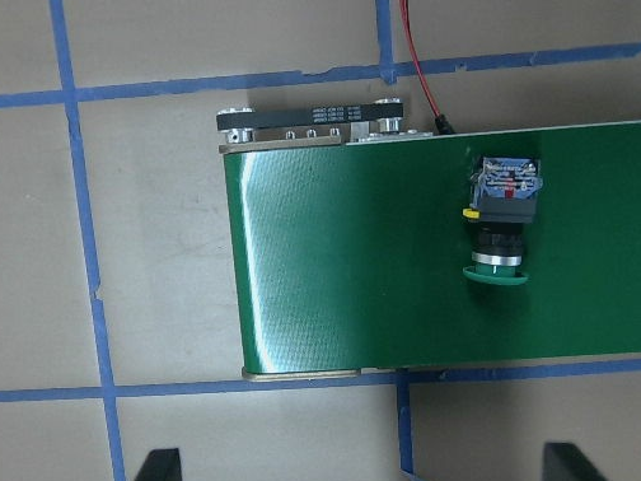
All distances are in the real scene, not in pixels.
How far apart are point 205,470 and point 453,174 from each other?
31.9cm

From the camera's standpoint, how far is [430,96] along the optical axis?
435 millimetres

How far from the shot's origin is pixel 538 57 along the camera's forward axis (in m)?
0.431

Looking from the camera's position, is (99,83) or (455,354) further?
(99,83)

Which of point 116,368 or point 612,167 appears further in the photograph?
point 116,368

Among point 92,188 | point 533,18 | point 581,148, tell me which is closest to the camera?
point 581,148

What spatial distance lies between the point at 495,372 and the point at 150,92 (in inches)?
13.54

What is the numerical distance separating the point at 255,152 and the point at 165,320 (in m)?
0.174

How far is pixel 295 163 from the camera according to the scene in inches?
14.87

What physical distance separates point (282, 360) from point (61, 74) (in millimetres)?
271

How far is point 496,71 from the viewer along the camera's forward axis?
0.433 metres

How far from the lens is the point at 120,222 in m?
0.460

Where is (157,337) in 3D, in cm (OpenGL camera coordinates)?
(-13.2, -7.9, -47.5)

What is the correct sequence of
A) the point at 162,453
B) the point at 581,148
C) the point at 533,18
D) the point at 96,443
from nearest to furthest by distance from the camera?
the point at 162,453, the point at 581,148, the point at 533,18, the point at 96,443

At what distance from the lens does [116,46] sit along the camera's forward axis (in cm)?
43.8

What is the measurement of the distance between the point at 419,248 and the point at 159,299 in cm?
21.5

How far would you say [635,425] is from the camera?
18.62 inches

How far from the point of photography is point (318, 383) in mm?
477

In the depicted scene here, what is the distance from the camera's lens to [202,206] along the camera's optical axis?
1.495ft

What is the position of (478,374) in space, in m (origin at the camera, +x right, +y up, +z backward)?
(0.126, -0.107, -0.471)

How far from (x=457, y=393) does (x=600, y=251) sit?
0.538 feet

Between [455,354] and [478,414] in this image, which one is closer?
[455,354]

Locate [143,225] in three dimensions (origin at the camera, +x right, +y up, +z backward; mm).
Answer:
(-139, 11, -460)
